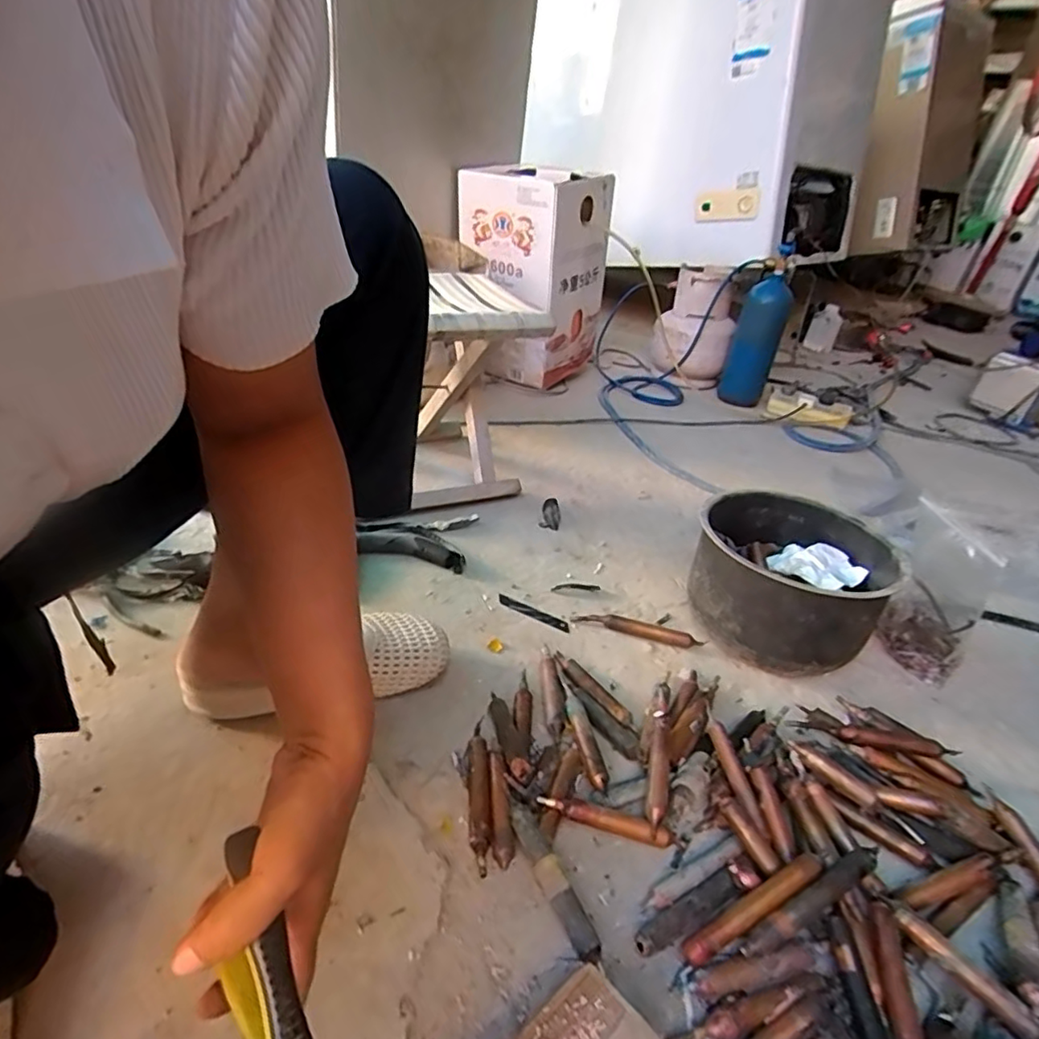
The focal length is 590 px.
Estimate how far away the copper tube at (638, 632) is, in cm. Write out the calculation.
Edge pixels: (575, 616), (701, 645)
Actual size ≈ 16.2 cm
Size in pixels = √((701 − 575)² + (645 − 616)²) = 129 px
Depth = focal length × actual size ÷ size in pixels = 590 × 16.2 ÷ 129 = 74.1 cm
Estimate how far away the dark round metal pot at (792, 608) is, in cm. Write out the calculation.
Edge pixels: (686, 583), (900, 583)
Actual size ≈ 26.9 cm
Size in pixels = 900 − 686 = 214 px
Depth = focal length × actual size ÷ size in pixels = 590 × 26.9 ÷ 214 = 74.2 cm
